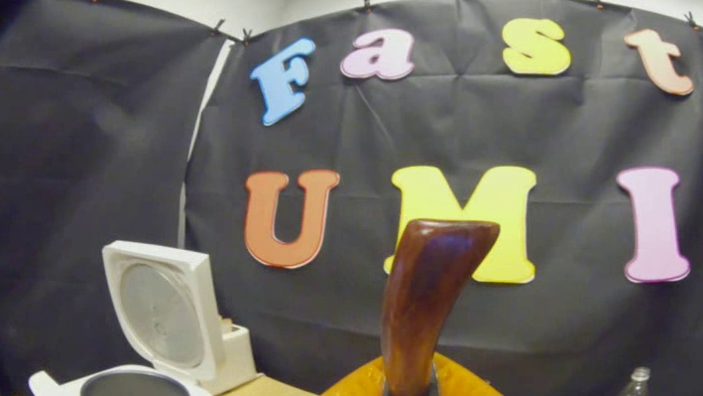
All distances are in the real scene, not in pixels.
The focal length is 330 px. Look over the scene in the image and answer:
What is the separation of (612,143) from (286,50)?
3.664ft

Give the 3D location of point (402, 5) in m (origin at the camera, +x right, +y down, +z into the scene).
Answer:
(0.143, -0.821, 0.979)

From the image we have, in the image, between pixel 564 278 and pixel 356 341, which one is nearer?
pixel 564 278

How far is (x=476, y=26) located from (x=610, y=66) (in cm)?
45.1

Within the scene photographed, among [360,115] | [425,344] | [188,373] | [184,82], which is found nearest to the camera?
[425,344]

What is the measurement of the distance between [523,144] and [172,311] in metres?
0.840

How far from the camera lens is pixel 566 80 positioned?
68.2 cm

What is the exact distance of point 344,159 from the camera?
2.840 ft

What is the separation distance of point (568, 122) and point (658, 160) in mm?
268

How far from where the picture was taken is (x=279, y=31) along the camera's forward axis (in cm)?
115.9

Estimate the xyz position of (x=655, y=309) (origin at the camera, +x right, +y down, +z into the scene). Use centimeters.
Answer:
(66.6, 26.5, 42.1)

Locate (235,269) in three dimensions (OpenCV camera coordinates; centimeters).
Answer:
(-33.3, 21.6, 83.9)

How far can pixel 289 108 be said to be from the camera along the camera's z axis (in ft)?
3.186

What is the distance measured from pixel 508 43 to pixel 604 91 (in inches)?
13.31

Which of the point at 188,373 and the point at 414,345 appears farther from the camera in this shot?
the point at 188,373

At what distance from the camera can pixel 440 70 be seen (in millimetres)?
854

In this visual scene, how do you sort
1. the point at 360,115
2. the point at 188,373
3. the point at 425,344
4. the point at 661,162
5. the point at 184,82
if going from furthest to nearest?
the point at 184,82, the point at 360,115, the point at 661,162, the point at 188,373, the point at 425,344

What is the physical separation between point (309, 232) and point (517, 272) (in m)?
0.523

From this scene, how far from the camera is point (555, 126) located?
0.672 m

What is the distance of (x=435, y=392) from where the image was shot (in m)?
0.090

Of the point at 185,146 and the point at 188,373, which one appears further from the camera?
the point at 185,146

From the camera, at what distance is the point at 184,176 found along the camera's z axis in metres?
1.011

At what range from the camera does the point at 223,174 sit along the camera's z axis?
0.954 meters
